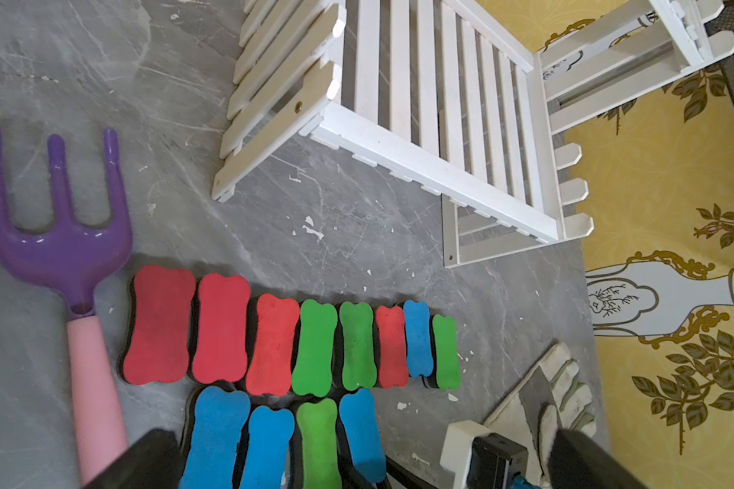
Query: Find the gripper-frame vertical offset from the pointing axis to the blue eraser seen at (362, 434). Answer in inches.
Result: The TCP, moving up or down in the gripper's own frame to center on the blue eraser seen at (362, 434), needs to go 8 in down.
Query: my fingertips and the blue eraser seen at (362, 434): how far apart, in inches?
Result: approx 10 in
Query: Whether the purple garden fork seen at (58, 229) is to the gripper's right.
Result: no
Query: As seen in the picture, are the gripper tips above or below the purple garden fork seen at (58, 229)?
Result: In the picture, the gripper tips are below the purple garden fork seen at (58, 229).
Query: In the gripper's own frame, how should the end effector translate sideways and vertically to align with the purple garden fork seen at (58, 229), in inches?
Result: Aligning the claw with the purple garden fork seen at (58, 229) in the gripper's frame takes 7 in to the left and 1 in down.
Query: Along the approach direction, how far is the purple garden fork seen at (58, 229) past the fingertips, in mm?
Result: The purple garden fork seen at (58, 229) is 161 mm ahead.
